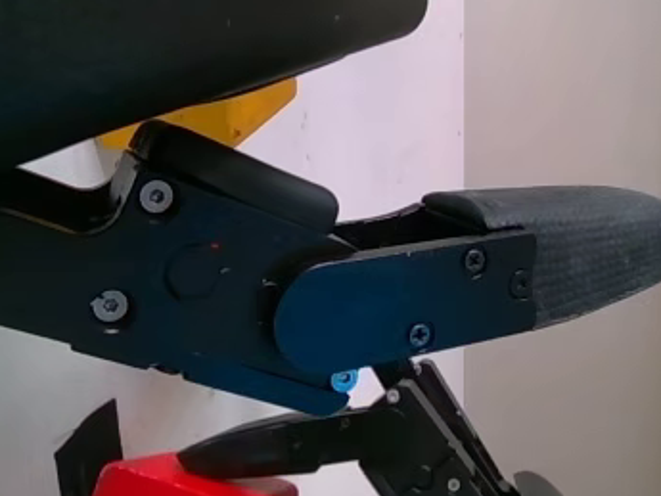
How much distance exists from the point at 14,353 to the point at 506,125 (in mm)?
352

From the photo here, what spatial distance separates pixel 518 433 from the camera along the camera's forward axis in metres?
0.52

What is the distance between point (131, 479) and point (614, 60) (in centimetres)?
36.3

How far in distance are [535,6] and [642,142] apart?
0.340 feet

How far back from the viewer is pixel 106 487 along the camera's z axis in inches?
7.42

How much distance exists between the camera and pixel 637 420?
0.50 meters

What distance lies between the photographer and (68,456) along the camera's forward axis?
188 millimetres

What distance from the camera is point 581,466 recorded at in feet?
1.70

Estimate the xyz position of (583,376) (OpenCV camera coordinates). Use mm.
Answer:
(168, 85, 497)

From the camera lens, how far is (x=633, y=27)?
0.42m

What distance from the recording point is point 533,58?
44.0 cm

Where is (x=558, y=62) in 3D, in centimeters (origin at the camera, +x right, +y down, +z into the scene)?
(13.7, -11.1, 43.7)

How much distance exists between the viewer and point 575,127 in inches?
17.58

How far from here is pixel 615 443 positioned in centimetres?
50.5

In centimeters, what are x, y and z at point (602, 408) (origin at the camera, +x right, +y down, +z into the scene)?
(18.1, 10.7, 50.1)
